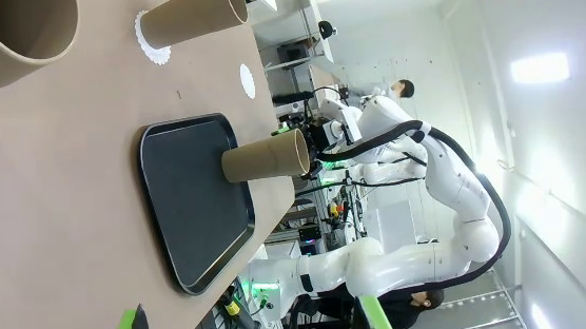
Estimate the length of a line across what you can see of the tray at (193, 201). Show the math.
Real size ≈ 26.1 cm
Edges: (178, 122), (219, 273)
Size in pixels = √((219 − 178)² + (273 − 122)²) = 156 px
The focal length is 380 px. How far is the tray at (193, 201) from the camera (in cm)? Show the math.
Distance from the camera = focal length × real size ÷ size in pixels = 380 × 26.1 ÷ 156 = 63.6 cm
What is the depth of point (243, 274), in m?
1.061
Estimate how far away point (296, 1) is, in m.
3.742
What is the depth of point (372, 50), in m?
4.857
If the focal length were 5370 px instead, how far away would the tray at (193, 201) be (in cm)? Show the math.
Distance from the camera = focal length × real size ÷ size in pixels = 5370 × 26.1 ÷ 156 = 898.4 cm
